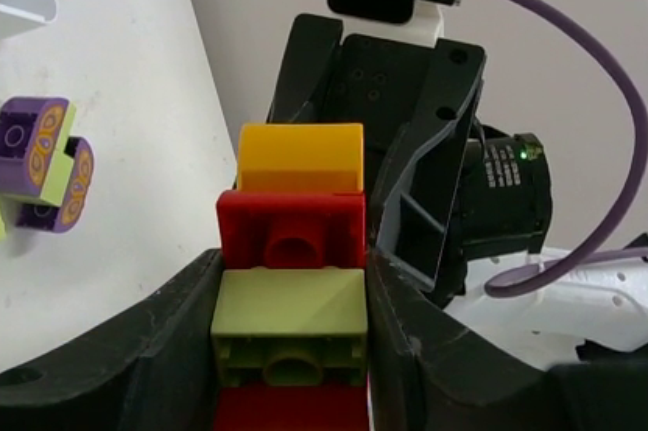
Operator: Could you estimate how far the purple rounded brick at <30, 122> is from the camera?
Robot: It's about 0.354 m away.
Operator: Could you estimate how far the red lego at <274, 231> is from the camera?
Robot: It's about 0.132 m away.
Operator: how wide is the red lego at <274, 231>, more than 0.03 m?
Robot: no
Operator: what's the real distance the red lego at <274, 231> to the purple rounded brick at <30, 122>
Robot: Best guess: 0.280 m.
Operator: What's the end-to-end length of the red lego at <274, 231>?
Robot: 0.032 m, roughly.
